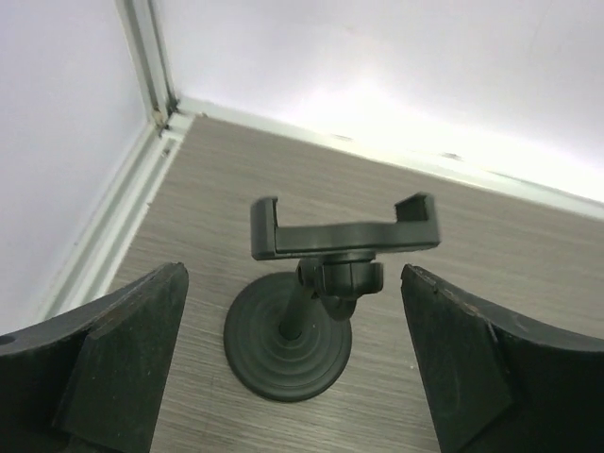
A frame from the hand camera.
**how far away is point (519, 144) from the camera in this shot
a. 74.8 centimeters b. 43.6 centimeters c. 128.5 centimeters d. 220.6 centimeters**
b

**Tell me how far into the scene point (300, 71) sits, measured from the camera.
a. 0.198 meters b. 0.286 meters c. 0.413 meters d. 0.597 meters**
c

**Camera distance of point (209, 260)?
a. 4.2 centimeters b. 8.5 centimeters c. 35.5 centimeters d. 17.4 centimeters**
c

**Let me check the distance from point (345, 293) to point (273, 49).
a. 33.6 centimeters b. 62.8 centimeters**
a

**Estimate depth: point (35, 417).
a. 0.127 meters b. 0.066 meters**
b

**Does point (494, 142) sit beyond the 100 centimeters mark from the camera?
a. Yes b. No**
b

